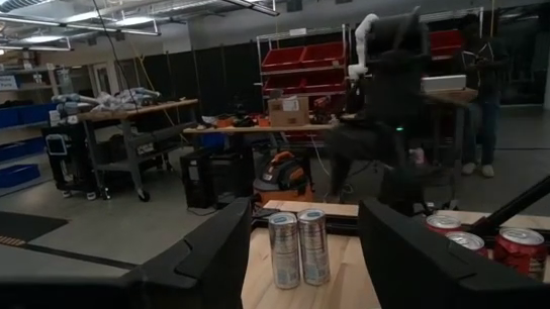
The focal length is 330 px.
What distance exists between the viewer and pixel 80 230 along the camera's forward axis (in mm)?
2964

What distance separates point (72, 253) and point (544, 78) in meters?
6.193

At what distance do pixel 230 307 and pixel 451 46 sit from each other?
3960mm

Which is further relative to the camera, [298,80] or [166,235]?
[298,80]

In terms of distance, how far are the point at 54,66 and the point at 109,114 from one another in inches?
106.52

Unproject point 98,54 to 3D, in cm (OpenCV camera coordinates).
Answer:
(-287.9, -164.0, 533.6)

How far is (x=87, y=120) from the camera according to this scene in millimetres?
3544

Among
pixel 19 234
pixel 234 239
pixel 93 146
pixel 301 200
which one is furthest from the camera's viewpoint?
pixel 93 146

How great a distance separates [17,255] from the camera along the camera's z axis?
2.601m

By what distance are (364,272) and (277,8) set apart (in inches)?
208.80

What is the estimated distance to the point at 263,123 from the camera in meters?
3.016

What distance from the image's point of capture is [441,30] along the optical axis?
343.4cm

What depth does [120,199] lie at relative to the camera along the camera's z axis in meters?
3.681

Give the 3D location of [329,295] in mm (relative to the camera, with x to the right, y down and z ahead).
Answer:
(96, 250, 575)

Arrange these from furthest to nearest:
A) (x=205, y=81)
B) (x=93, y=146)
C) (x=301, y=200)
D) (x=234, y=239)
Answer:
(x=205, y=81), (x=93, y=146), (x=301, y=200), (x=234, y=239)

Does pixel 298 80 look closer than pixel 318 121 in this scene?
No

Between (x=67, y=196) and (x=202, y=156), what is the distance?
80.90 inches

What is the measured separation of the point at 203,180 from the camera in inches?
124.12

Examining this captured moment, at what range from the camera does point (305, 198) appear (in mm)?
2393

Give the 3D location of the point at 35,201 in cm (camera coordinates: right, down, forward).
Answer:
(-286.2, 56.3, 388.8)

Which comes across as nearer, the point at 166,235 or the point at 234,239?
the point at 234,239

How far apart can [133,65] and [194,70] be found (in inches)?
43.45

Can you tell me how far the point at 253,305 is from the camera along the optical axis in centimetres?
57.2
